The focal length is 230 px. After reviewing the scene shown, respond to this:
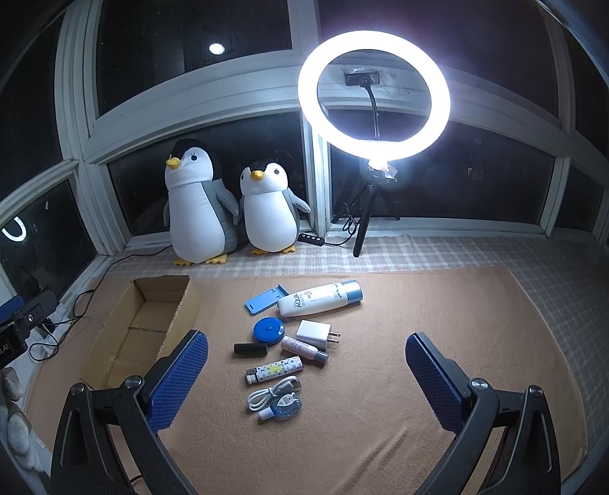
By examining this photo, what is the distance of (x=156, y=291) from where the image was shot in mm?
418

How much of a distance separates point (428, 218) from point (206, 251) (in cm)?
59.6

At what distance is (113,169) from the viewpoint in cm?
52.1

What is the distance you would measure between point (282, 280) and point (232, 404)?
26.1cm

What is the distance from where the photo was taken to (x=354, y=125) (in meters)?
0.457

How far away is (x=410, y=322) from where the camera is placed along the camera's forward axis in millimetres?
358

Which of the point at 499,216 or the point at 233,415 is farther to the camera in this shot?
the point at 499,216

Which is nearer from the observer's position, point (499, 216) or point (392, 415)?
point (392, 415)

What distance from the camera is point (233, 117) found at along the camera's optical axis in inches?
17.41

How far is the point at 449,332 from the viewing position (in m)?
0.329

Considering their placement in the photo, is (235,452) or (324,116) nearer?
(235,452)

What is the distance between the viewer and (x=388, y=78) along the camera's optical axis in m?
0.339

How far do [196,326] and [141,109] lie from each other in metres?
0.534

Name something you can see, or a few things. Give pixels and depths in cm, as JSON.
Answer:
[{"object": "cardboard box", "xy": [141, 331], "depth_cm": 36.4}]

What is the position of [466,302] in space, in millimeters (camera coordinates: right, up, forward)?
(310, -72, 374)

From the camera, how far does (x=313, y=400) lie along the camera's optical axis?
272 millimetres

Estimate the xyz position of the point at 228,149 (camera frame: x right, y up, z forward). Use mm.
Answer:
(-191, 286, 512)

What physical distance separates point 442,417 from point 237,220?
0.535 m
